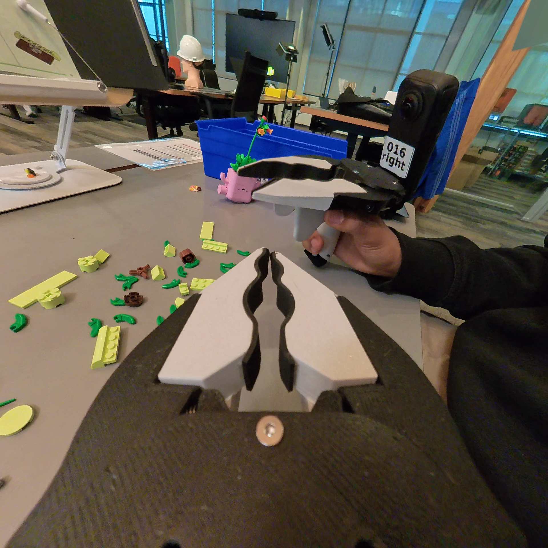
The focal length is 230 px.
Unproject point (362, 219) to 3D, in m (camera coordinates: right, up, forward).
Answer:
(0.090, 0.055, 0.232)

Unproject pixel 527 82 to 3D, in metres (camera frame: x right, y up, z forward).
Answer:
(4.509, 3.409, 4.083)

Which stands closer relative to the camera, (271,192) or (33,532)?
(33,532)

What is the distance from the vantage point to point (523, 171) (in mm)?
4205

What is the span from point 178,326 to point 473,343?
0.288m

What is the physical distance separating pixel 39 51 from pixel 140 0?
7.714 m

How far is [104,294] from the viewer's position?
0.731 feet

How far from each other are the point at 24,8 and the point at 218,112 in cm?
224.8

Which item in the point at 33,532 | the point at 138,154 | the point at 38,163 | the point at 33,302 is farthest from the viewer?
the point at 138,154

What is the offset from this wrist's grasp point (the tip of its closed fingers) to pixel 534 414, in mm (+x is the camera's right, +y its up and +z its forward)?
(180, -111, 6)

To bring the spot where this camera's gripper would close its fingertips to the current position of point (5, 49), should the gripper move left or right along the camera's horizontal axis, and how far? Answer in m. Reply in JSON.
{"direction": "left", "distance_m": 0.294}

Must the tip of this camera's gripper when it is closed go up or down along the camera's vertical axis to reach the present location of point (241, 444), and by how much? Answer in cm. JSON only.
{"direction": "down", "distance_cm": 5.0}

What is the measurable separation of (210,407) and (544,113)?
6.908 metres

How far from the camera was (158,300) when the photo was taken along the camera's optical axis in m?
0.228

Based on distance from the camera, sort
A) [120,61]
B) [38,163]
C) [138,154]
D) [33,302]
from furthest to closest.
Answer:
[138,154]
[38,163]
[120,61]
[33,302]

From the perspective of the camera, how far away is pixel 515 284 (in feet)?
0.892

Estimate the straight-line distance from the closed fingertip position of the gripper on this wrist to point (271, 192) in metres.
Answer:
0.052

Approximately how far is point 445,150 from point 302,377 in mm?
2187

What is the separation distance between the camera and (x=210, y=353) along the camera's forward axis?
0.071 metres

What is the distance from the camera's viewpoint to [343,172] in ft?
0.766

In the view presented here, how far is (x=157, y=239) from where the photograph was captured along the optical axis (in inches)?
12.07

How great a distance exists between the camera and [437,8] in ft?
15.267

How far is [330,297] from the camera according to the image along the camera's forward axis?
0.095m

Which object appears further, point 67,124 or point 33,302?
point 67,124

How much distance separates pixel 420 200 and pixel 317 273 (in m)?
2.806

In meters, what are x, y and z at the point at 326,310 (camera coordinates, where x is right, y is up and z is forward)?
(0.020, -0.014, 0.088)

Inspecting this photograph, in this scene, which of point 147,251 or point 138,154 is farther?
point 138,154
